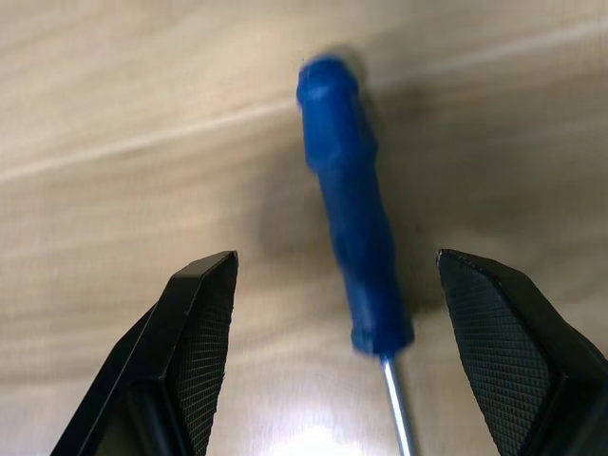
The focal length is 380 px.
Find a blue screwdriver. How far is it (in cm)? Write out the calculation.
Pixel: (353, 256)
Opposite edges: (338, 261), (394, 250)
Size in the image = √((394 − 338)² + (261 − 250)²) = 57 px
Physical size ≈ 1.7 cm
Depth = focal length × physical size / size in the image = 380 × 1.7 / 57 = 11.3 cm
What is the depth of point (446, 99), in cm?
12.4
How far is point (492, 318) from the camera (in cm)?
7.5
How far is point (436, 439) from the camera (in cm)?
11.2
